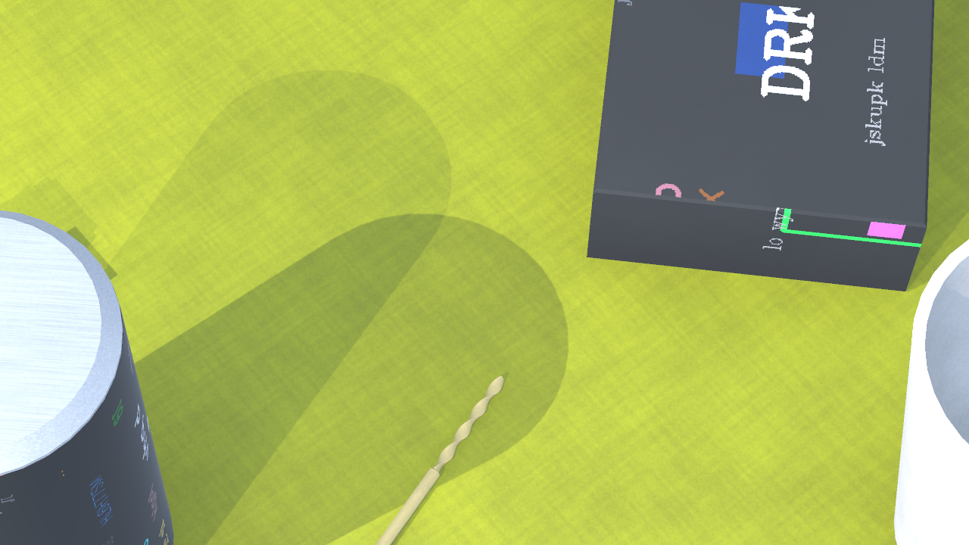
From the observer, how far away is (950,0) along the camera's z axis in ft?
2.372

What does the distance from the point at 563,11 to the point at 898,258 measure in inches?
5.07

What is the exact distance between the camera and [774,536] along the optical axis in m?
0.639

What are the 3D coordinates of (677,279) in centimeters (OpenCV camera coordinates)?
(5.3, 0.2, 67.6)

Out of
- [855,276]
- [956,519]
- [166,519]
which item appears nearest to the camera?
[956,519]

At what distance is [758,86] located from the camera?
2.178 feet

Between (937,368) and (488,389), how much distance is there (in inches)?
4.85

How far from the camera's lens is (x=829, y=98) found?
66.2 centimetres

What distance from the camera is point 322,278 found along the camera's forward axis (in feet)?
2.213

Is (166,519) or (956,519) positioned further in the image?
(166,519)

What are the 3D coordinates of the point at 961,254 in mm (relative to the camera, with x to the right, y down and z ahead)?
(110, -4, 568)

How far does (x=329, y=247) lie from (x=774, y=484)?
138 mm

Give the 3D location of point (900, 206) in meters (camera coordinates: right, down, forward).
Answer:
(0.109, -0.017, 0.646)

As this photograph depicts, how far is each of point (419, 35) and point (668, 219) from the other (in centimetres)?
10.5

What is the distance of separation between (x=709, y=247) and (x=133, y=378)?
7.21 inches

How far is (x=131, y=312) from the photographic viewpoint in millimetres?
668

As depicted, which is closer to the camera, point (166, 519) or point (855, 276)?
point (166, 519)

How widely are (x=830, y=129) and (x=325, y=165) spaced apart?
5.57 inches

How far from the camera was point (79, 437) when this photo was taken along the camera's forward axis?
524 mm

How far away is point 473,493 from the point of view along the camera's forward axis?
2.111 feet

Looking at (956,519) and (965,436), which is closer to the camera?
(956,519)

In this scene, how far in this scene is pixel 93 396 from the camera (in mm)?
523

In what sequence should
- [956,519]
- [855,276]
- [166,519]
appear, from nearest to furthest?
[956,519], [166,519], [855,276]
